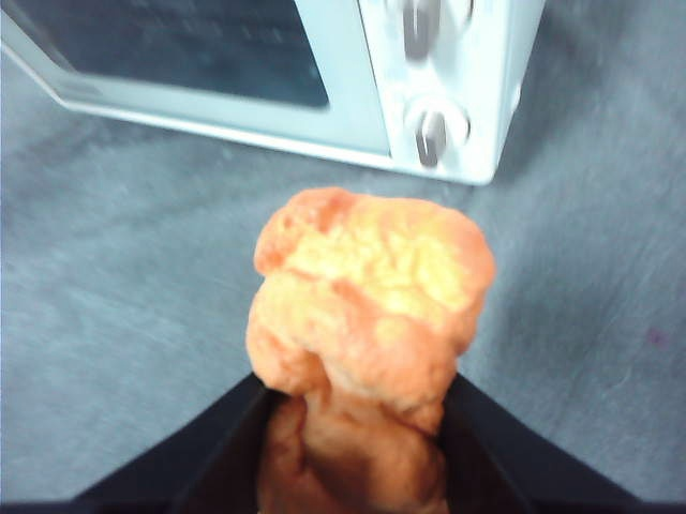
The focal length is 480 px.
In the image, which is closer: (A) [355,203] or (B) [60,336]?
(A) [355,203]

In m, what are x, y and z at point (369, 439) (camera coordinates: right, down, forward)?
(0.003, 0.033, 0.087)

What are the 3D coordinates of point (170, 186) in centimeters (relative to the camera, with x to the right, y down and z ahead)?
(-14.5, -5.5, 38.8)

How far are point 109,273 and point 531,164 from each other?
0.32 m

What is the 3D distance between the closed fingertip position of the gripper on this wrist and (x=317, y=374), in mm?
33

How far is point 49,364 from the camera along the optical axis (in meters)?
0.34

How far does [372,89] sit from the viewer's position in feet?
0.87

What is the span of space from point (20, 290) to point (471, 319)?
1.287ft

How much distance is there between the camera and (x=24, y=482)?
12.06 inches

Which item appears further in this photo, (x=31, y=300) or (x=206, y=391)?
(x=31, y=300)

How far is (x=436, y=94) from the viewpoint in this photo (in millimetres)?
246

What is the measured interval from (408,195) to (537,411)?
0.16 m

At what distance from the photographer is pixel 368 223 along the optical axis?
0.10m

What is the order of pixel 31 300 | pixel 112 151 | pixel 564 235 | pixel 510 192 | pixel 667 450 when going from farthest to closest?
pixel 112 151 → pixel 31 300 → pixel 510 192 → pixel 564 235 → pixel 667 450

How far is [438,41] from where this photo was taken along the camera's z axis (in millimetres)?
215

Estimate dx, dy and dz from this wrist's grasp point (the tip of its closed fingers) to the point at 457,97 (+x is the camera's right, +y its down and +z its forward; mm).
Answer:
(52, -109, 120)

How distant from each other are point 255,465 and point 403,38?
0.19m

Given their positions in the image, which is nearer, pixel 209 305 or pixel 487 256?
pixel 487 256

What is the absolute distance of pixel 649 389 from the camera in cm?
26.2

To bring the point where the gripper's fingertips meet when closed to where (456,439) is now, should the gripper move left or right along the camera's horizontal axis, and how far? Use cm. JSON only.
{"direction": "right", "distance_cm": 2.0}

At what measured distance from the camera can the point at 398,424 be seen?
0.289 ft

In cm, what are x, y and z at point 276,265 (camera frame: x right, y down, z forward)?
(-1.6, 0.2, 10.1)

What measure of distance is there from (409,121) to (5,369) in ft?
1.08

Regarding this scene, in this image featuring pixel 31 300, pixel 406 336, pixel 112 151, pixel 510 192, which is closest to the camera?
pixel 406 336

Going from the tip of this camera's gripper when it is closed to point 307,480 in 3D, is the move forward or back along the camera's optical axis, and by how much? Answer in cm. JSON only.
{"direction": "back", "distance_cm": 3.3}

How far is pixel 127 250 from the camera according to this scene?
369mm

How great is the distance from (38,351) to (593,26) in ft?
1.58
